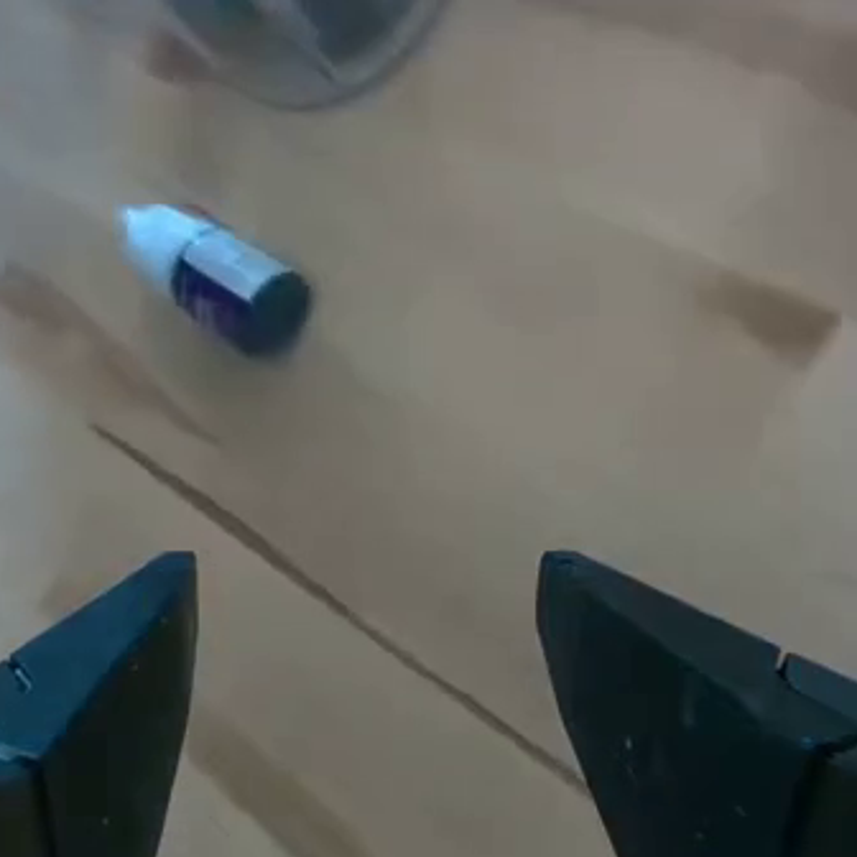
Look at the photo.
Would you mind estimating how wide the bottle is? Roughly is fine.
2 centimetres
